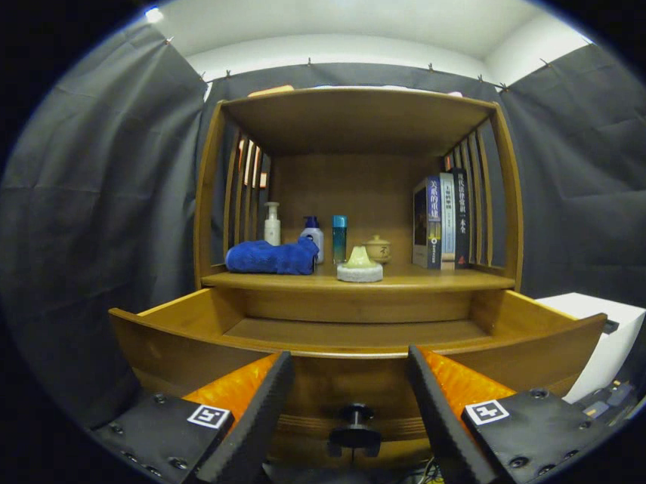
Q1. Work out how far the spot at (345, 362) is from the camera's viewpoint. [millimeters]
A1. about 158 millimeters

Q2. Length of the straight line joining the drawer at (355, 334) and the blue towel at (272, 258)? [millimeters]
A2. about 235 millimeters

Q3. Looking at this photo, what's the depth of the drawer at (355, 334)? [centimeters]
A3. about 44.6 centimeters

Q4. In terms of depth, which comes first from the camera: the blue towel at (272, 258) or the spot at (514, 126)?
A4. the blue towel at (272, 258)

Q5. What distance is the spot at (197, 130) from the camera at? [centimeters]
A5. about 124.9 centimeters

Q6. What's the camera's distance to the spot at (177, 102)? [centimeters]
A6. about 102.3 centimeters

